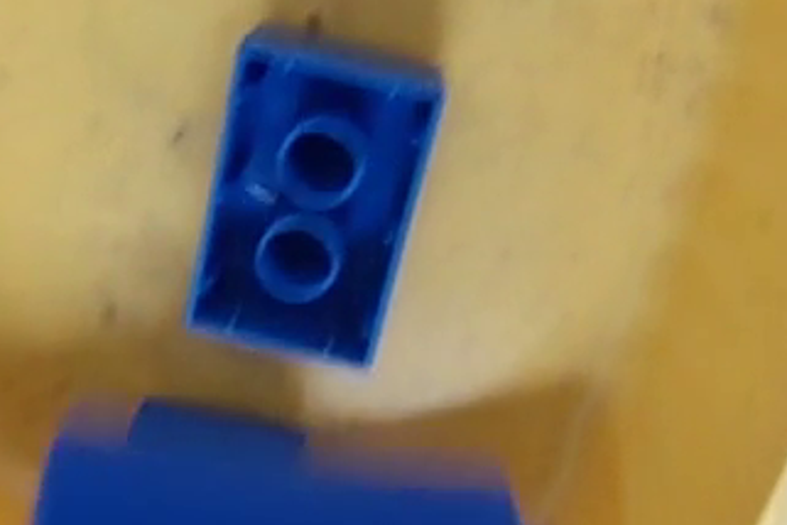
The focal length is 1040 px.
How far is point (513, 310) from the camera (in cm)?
18.2
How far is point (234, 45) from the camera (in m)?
0.176
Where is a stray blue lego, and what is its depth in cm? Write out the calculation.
Location: (329, 128)
Endpoints: (273, 347), (348, 47)
Apparent span = √((348 - 273)² + (347 - 47)²) = 309 px
Real span ≈ 4.9 cm
Distance from the camera = focal length × real span / apparent span = 1040 × 4.9 / 309 = 16.5 cm
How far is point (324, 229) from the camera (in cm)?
15.6
